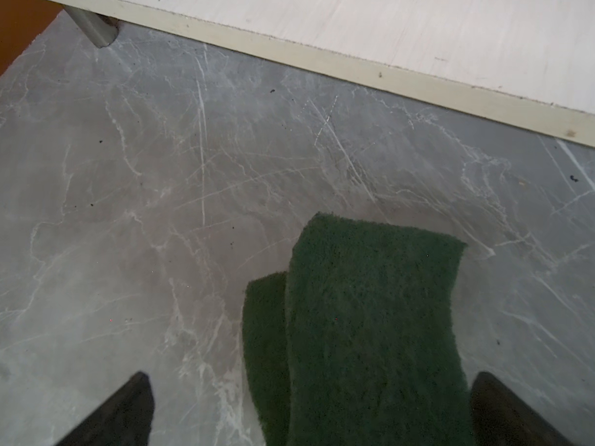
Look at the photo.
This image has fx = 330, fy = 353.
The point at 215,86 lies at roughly 25.5 centimeters from the camera.
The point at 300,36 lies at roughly 16.3 centimeters from the camera.
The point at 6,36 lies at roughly 34.0 centimeters from the camera.
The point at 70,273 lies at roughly 22.2 centimeters from the camera.
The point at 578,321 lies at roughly 15.2 centimeters from the camera.
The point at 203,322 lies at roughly 19.2 centimeters from the camera.
